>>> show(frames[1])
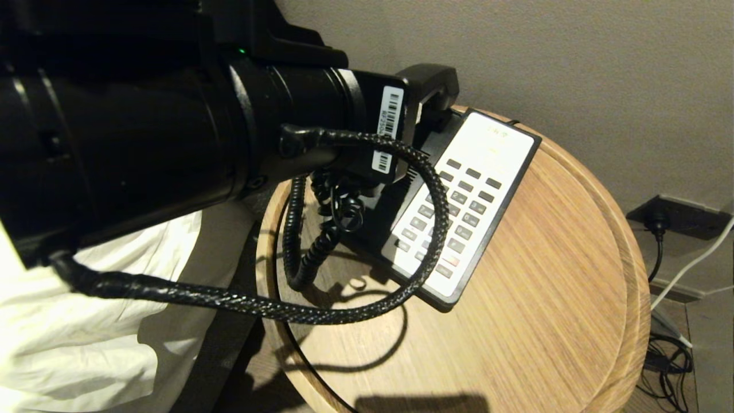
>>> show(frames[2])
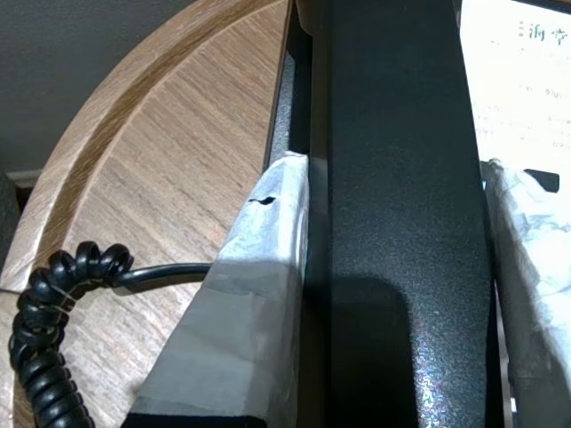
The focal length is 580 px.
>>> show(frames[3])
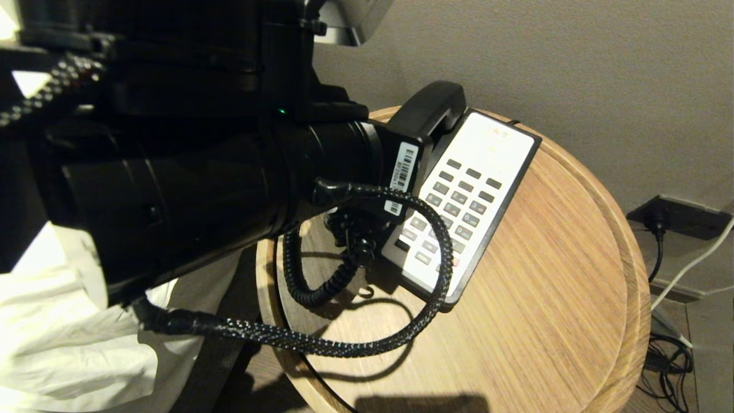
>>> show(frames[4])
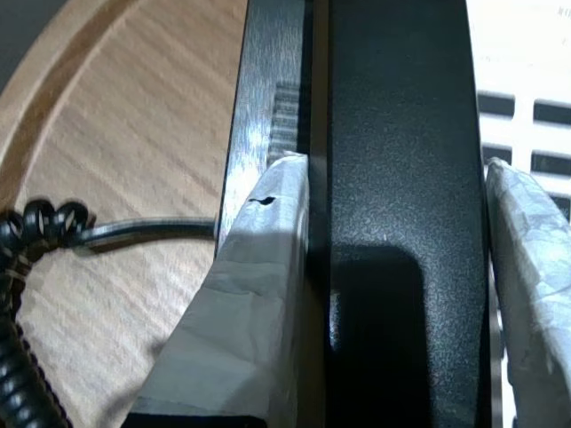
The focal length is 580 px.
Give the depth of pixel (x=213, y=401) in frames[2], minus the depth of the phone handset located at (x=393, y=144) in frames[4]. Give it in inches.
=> -1.4 inches
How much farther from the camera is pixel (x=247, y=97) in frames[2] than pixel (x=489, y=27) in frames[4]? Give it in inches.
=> 3.2 inches
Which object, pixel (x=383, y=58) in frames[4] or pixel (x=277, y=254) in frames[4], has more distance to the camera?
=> Pixel (x=383, y=58) in frames[4]
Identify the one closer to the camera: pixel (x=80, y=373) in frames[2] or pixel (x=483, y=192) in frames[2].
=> Pixel (x=483, y=192) in frames[2]
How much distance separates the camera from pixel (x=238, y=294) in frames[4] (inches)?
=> About 3.2 inches
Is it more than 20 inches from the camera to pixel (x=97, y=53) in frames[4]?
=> No
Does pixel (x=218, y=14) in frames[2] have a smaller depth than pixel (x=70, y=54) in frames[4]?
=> No
